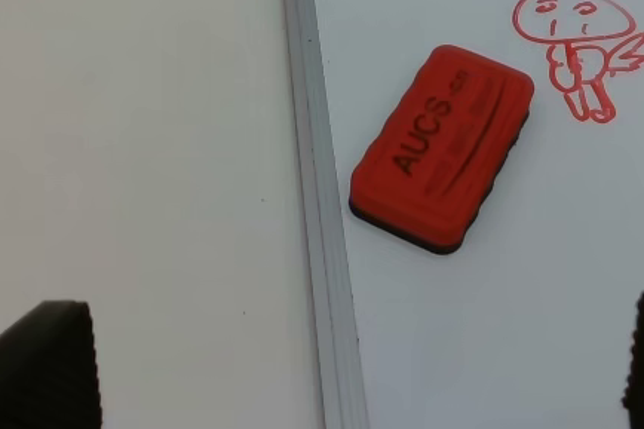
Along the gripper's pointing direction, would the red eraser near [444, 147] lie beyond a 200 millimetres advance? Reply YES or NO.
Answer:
YES
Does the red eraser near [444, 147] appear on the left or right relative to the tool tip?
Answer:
The answer is right.
